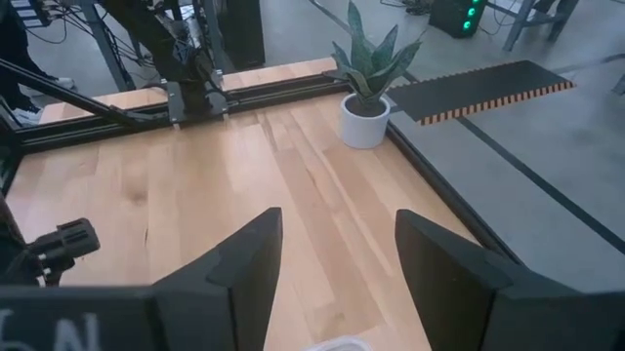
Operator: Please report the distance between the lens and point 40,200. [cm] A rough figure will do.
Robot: 55 cm.
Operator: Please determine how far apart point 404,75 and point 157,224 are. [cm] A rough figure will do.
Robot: 262 cm.
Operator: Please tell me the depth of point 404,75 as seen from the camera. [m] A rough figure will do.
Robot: 2.73 m.
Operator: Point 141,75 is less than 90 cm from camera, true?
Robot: No.
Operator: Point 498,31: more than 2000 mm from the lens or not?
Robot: Yes.
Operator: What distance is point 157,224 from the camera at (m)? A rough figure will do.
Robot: 0.51 m.
